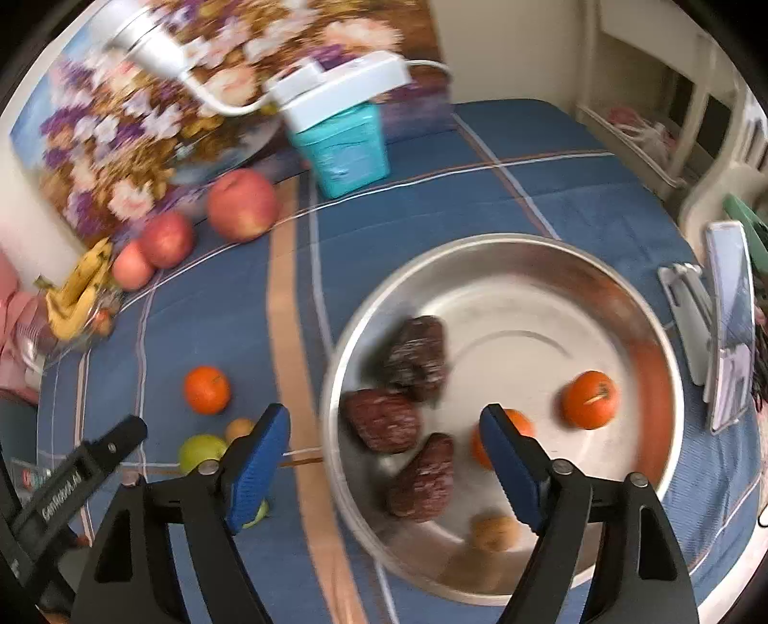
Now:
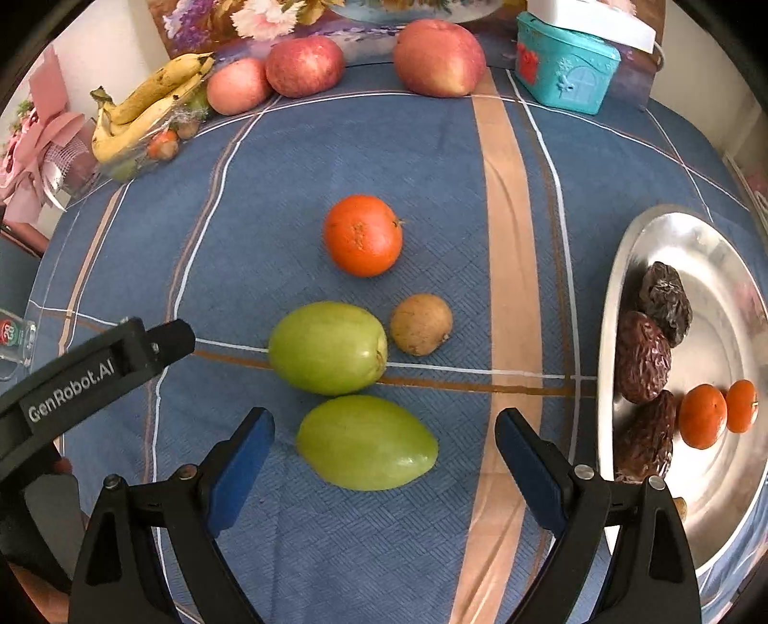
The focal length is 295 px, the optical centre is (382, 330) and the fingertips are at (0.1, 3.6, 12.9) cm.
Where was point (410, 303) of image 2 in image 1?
[231, 426]
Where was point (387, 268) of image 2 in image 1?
[223, 406]
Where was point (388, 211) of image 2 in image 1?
[209, 374]
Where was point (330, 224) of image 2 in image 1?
[185, 390]
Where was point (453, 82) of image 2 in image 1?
[250, 229]
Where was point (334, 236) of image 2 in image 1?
[189, 397]
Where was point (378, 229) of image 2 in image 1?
[204, 388]
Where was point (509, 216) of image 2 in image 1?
[286, 341]
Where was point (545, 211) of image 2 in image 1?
[311, 325]
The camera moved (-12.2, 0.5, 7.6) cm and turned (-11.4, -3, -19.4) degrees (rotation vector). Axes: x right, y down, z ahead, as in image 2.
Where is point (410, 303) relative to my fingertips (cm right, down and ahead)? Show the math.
Same point in image 1: (231, 426)
Lens distortion: too large to triangulate
Estimated depth: about 11.8 cm
Right of the camera = (x - centre x) * depth / focal length = (410 - 382) * 11.8 / 295 = 1.1 cm
Down from the camera = (y - centre y) * depth / focal length = (303 - 330) * 11.8 / 295 = -1.1 cm
From the fingertips = (right, down, depth) - fingertips = (1.1, -1.1, 11.8) - (0.1, 3.6, 12.9) = (1.0, -4.7, -1.1) cm
Would closing now pinch that exact spot? no
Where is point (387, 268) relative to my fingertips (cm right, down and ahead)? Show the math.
Same point in image 1: (223, 406)
Lens distortion: too large to triangulate
Estimated depth: about 13.2 cm
Right of the camera = (x - centre x) * depth / focal length = (387 - 382) * 13.2 / 295 = 0.2 cm
Down from the camera = (y - centre y) * depth / focal length = (268 - 330) * 13.2 / 295 = -2.8 cm
From the fingertips = (right, down, depth) - fingertips = (0.2, -2.8, 13.2) - (0.1, 3.6, 12.9) = (0.1, -6.4, 0.3) cm
Would closing now pinch that exact spot? no
